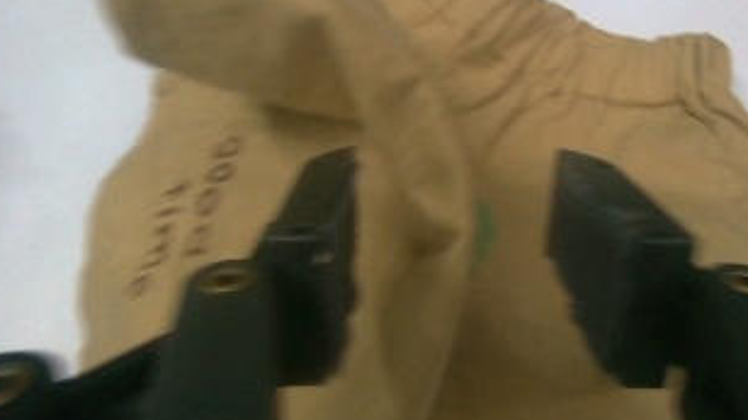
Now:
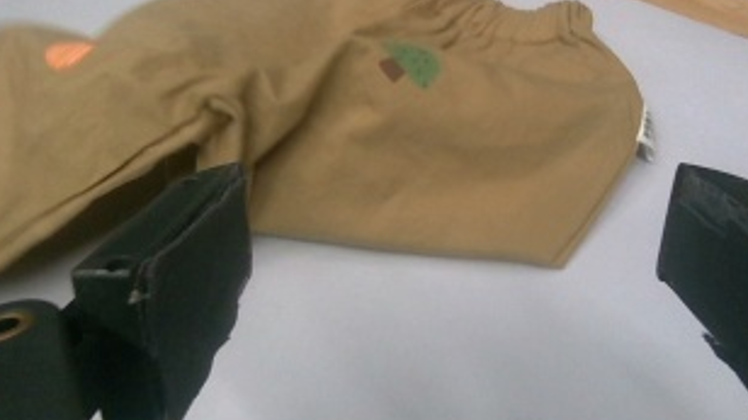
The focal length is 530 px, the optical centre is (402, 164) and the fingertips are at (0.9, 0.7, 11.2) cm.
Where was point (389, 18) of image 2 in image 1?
[431, 66]
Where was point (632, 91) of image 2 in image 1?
out of view
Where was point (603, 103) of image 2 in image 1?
out of view
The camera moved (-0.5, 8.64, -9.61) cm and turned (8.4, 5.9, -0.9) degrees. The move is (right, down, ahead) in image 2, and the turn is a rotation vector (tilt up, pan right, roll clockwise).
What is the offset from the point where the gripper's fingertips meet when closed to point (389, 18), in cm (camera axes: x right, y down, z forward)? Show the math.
In image 1: (431, 66)
Lens distortion: small
Corrected for the turn = (431, 66) rotated by (-8.4, -5.9, 0.9) degrees = (377, 145)
Disparity in y = 145 − 18 = 127 px
Pixels from centre = 145 − 164 = -19 px
Depth = (focal length × move down − pixels from centre × move ahead) ÷ disparity = (530 × 8.64 − (-19) × (-9.61)) ÷ 127 = (4579.2 − 182.59) ÷ 127 = 4396.61 ÷ 127 = 34.6 cm
Right of the camera = (x − centre x) × depth ÷ focal length = (389 − 402) × 34.6 ÷ 530 = -0.8 cm
Down from the camera = (y − centre y) × depth ÷ focal length = (18 − 164) × 34.6 ÷ 530 = -9.5 cm
Offset = (right, down, depth) − fingertips = (-0.8, -9.5, 34.6) − (0.9, 0.7, 11.2) = (-1.7, -10.2, 23.4) cm
Between the fingers? no
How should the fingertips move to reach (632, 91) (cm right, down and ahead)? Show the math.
In image 1: out of view, so can't triangulate
Depth ≈ 27.8 cm
Right of the camera ≈ 12.2 cm
Down from the camera ≈ -3.9 cm
Offset = (right, down, depth) − fingertips = (12.2, -3.9, 27.8) − (0.9, 0.7, 11.2) = (11.3, -4.6, 16.6) cm
Between the fingers? no
